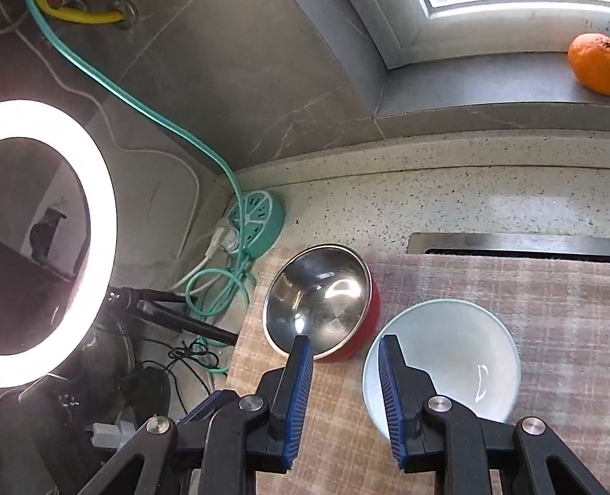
The spot at pixel column 267, row 444 nearer to the lens than the spot at pixel column 545, row 310?
=> yes
The spot at pixel column 482, row 471 vs the spot at pixel column 185, row 278, which is nearer the lens?
=> spot at pixel column 482, row 471
Depth reading at the spot at pixel column 389, row 190 (centimetres)? A rough figure will do.
=> 39
Using depth, how far is the spot at pixel column 545, row 310 from the spot at pixel column 267, row 444 (centimetres)? A rough figure will do.
=> 25
please estimate depth for the spot at pixel column 272, row 149
(Unit: centimetres) A rough figure will do.
=> 47
Depth of the spot at pixel column 325, row 288 from the viewer (centimetres)? A rough figure will do.
=> 30
If you measured straight from the spot at pixel column 389, row 190 to the spot at pixel column 272, row 149 with a ruler, what would you get (centimetres)? A rough figure will do.
=> 20
